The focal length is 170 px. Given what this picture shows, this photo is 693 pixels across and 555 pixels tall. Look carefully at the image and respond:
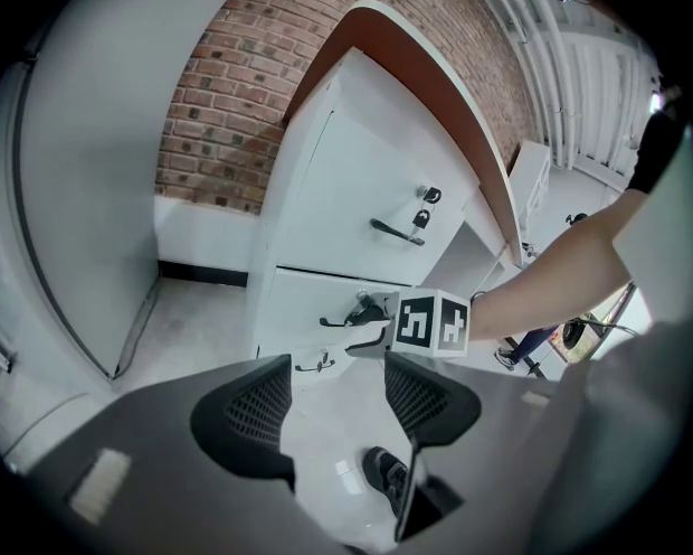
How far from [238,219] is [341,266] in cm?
57.3

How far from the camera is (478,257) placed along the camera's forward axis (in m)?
0.66

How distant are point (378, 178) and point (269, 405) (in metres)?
0.23

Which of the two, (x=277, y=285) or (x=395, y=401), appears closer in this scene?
(x=395, y=401)

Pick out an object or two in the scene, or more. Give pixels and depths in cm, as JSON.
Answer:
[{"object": "white cabinet", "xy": [345, 170], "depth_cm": 16.1}]

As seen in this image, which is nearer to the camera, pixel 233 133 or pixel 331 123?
pixel 331 123

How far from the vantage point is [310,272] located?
0.23 m

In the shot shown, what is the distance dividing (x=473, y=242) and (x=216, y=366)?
3.671ft

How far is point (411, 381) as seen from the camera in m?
0.07

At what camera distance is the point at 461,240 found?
705 mm

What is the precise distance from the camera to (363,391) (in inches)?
23.41

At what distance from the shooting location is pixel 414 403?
6.5 centimetres

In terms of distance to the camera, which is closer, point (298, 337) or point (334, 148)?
point (334, 148)

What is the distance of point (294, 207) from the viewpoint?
0.17 m

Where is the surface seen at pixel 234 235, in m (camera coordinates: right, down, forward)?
(-0.455, -0.169, 0.594)

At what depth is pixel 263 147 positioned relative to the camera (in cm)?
48.4

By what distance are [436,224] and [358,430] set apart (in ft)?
2.13

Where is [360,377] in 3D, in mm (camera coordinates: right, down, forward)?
(60, 414, 639)
